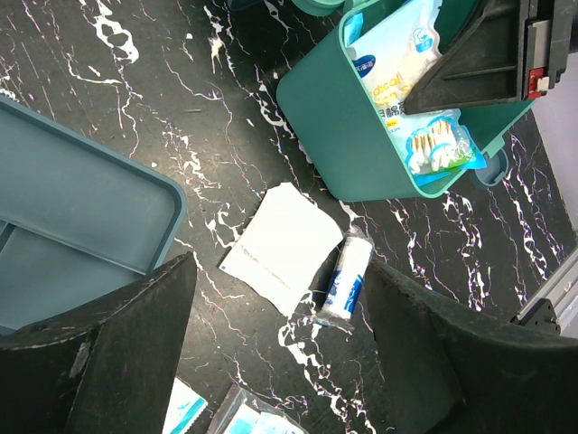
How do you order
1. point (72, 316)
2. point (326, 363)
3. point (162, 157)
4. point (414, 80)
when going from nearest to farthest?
point (72, 316) < point (414, 80) < point (162, 157) < point (326, 363)

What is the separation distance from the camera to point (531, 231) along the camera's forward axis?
54.9cm

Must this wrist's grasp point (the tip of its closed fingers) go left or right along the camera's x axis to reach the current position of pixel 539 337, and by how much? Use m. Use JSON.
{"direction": "right", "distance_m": 0.052}

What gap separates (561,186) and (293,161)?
20.03 inches

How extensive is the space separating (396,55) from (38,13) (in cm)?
28.1

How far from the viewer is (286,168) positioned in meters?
0.365

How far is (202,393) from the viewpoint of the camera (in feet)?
1.056

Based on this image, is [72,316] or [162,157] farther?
[162,157]

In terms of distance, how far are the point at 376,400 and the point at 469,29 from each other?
38.1 centimetres

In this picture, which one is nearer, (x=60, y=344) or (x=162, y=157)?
(x=60, y=344)

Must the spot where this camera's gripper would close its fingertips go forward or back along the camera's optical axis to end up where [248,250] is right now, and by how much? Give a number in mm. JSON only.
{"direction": "forward", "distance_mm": 190}

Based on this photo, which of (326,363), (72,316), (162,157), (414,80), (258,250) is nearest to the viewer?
(72,316)

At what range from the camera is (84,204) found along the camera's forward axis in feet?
0.930

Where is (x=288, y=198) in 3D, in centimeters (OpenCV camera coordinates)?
(0.6, -2.1, 35.6)

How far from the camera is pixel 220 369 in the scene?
1.083 feet

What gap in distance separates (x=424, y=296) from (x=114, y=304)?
8.4cm

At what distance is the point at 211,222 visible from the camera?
1.083 feet

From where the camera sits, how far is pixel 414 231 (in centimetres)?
44.1

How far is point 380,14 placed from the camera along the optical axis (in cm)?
27.5

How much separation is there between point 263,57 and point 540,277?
0.538 m

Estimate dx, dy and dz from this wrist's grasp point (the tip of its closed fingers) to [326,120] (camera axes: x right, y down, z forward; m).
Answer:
(0.040, -0.105, 0.160)

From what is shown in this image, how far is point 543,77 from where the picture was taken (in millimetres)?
236

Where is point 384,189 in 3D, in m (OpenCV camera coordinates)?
(0.088, -0.026, 0.305)

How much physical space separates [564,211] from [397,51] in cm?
51.8

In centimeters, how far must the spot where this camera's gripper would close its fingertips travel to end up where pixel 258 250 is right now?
19.5

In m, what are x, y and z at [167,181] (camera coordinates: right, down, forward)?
(-0.093, -0.031, 0.287)
